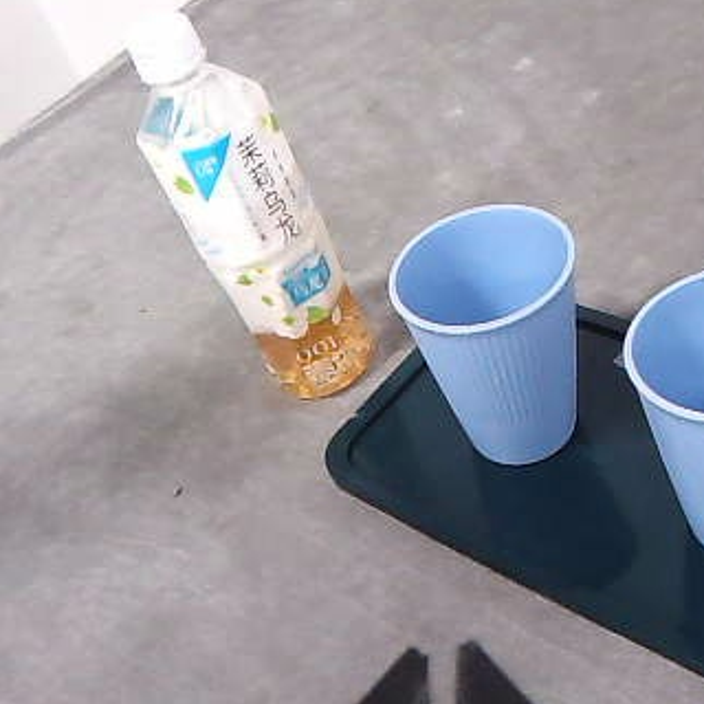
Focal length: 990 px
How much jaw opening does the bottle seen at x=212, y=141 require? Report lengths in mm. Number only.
62
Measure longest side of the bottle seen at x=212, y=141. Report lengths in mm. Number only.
211
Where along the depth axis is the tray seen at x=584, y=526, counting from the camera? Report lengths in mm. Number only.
457
